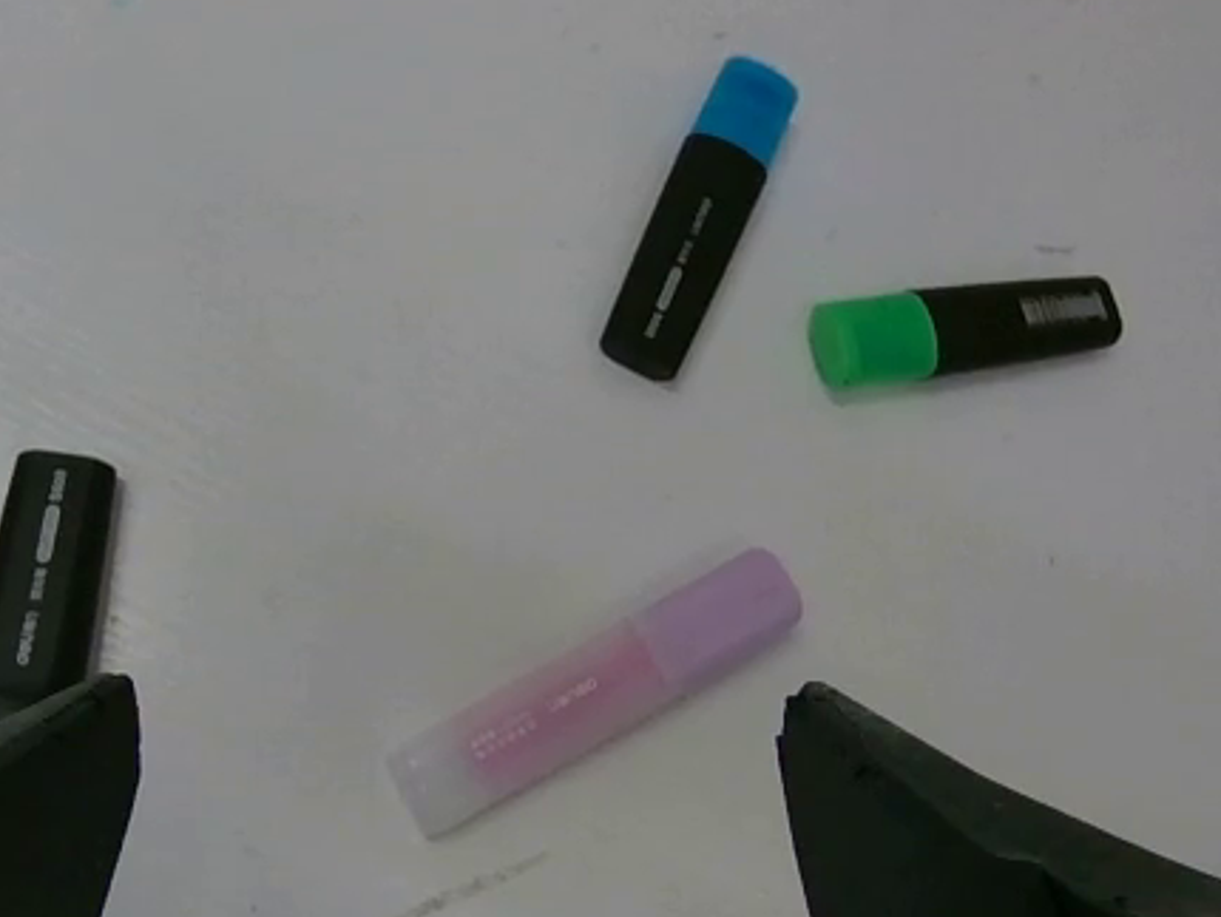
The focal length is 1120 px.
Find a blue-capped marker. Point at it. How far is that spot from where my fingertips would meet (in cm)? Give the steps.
Where the fingertips would meet: at (455, 703), depth ≈ 14.9 cm
Blue-capped marker: at (711, 191), depth ≈ 32.2 cm
Ahead = object depth - fingertip depth = 32.2 - 14.9 = 17.3 cm
Right of the fingertips ≈ 6.7 cm
Down from the fingertips ≈ -12.6 cm
Distance = sqrt(ahead^2 + right^2 + down^2) = sqrt(17.3^2 + 6.7^2 + (-12.6)^2) = 22.4 cm
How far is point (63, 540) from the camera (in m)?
0.265
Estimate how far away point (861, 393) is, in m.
0.334
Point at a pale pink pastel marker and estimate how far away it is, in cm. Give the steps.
Location: (685, 640)
Edge pixels: (407, 799), (790, 582)
Apparent size = sqrt((790 - 407)^2 + (799 - 582)^2) = 440 px
True size ≈ 12.0 cm
Depth = focal length * true size / apparent size = 1120 * 12.0 / 440 = 30.5 cm
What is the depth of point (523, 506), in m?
0.304
